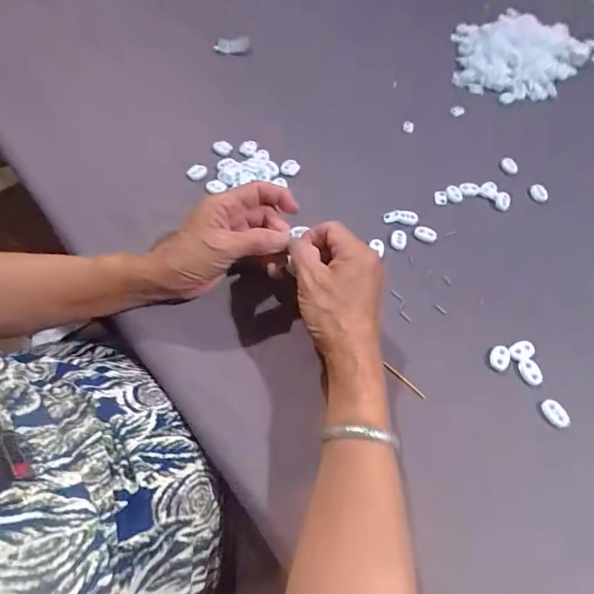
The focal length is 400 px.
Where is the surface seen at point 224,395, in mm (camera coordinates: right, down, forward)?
(-59, 81, 329)

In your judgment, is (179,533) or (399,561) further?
(179,533)

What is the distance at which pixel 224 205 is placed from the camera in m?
0.331

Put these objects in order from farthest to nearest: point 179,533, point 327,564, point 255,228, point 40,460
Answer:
point 255,228, point 179,533, point 327,564, point 40,460

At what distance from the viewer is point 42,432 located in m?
0.234

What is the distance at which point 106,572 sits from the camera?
217 millimetres

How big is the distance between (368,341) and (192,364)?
154 mm

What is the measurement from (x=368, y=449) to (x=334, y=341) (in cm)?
7.2

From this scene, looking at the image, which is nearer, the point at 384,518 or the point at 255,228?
the point at 384,518

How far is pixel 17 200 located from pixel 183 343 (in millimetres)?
549

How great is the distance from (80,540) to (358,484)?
0.523ft

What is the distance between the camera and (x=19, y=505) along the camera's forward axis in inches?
7.66

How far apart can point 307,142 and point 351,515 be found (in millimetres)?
420

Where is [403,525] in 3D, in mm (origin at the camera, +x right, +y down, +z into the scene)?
(67, 144, 252)

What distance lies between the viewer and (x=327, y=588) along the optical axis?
0.243 metres

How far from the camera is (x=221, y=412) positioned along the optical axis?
0.324 metres

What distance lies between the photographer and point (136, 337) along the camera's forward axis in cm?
35.8

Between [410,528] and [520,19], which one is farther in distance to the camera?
[520,19]

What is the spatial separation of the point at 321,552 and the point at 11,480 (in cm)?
17.8

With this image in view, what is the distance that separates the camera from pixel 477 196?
18.02 inches

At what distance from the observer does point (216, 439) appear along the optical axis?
1.047 ft

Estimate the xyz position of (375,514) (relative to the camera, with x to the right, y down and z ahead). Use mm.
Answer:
(49, 137, 252)

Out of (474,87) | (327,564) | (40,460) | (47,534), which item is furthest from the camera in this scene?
(474,87)
